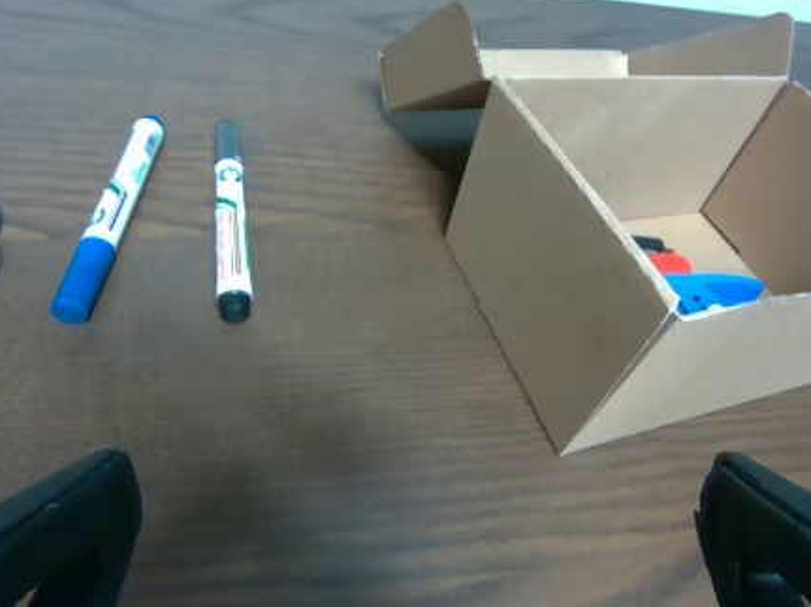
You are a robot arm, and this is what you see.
To grasp the box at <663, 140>, the jaws have to slide right.
I need to move sideways to line up with the marker at <95, 256>, and the move is 14 cm to the left.
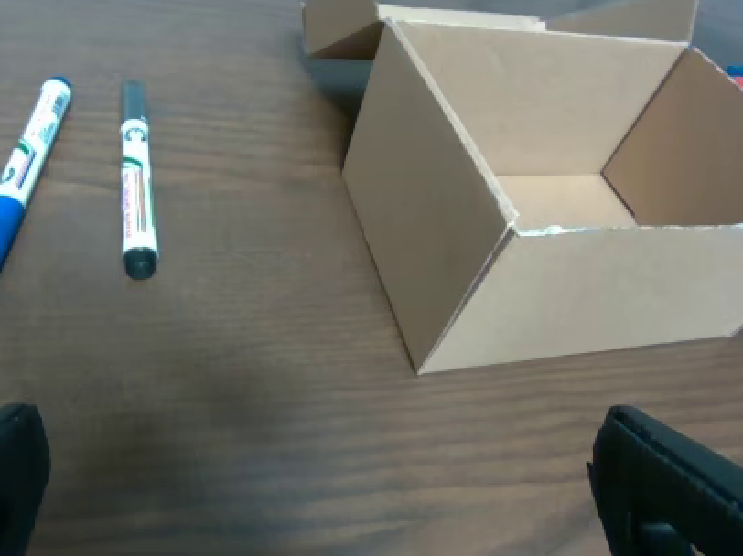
To grasp the marker at <4, 214>, the jaws have to slide left.
I need to move sideways to line up with the box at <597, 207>, and the move is 18 cm to the right.
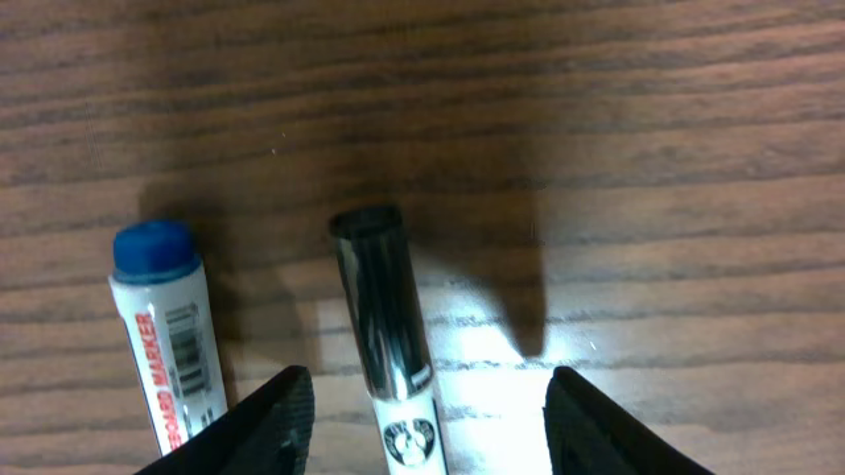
I need to move sideways to line up with the marker at <367, 231>, and the move is 1 cm to the left.
